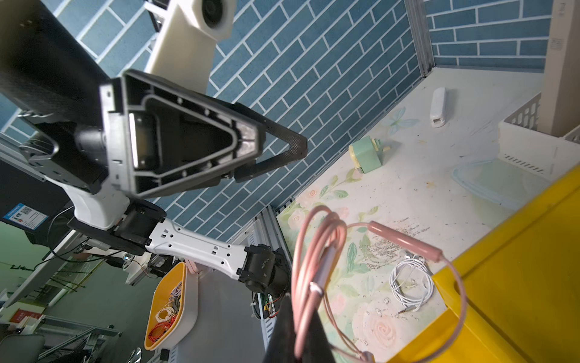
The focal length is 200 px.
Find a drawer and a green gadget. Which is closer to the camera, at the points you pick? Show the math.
Drawer: pixel (513, 260), depth ≈ 15.3 cm
Green gadget: pixel (366, 154), depth ≈ 53.2 cm
Comparison: 15.3 < 53.2
Closer: drawer
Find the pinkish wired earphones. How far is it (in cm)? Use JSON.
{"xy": [314, 251], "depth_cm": 8.0}
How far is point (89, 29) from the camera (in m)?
0.418
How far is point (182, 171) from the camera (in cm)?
11.6
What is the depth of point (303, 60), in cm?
58.4
